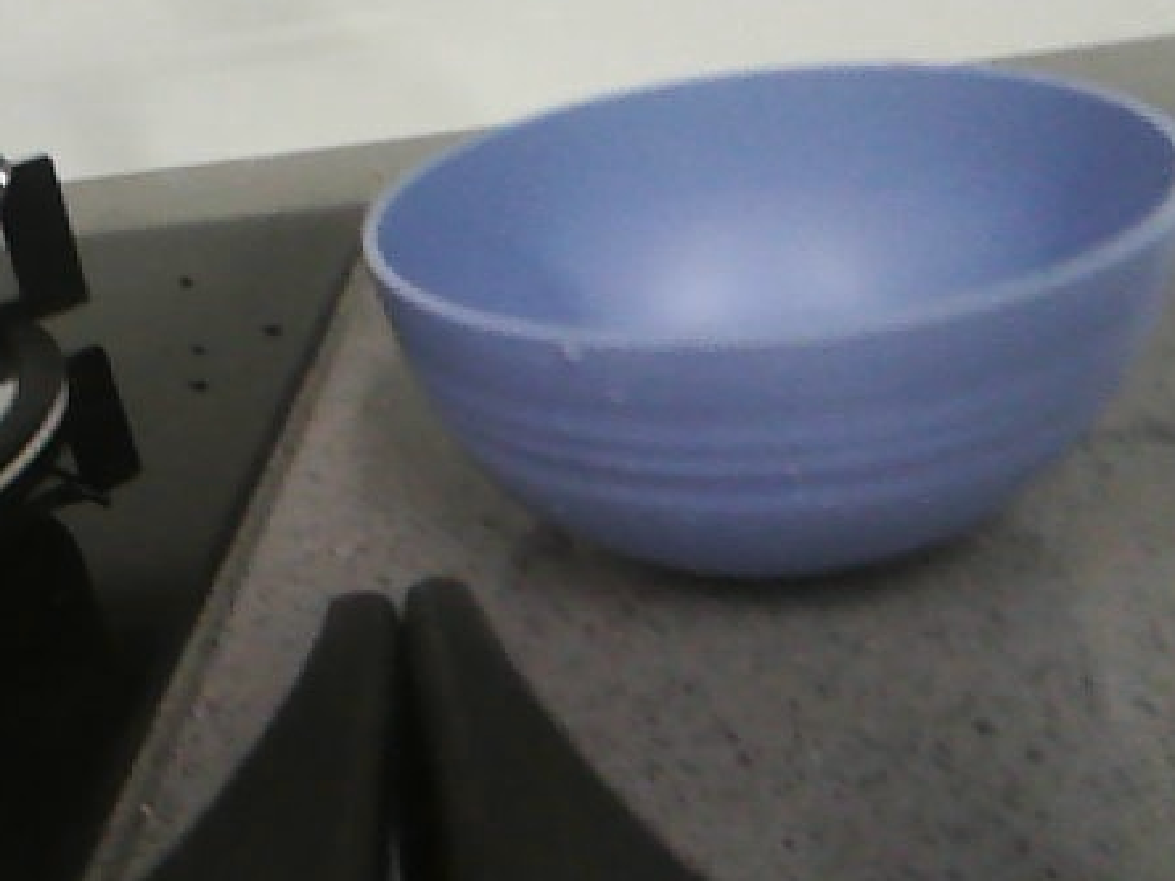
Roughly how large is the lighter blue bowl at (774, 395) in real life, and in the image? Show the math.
Real size: about 12.2 cm
Edges: (408, 357), (1159, 288)
Apparent size = sqrt((1159 - 408)^2 + (357 - 288)^2) = 754 px
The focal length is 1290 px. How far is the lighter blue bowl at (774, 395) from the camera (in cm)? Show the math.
Distance = focal length * real size / apparent size = 1290 * 12.2 / 754 = 20.9 cm
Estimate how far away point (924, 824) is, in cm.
19.5
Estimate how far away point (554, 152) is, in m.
0.32
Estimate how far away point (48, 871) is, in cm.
21.1
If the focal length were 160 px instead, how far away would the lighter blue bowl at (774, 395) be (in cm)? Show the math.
Distance = focal length * real size / apparent size = 160 * 12.2 / 754 = 2.6 cm
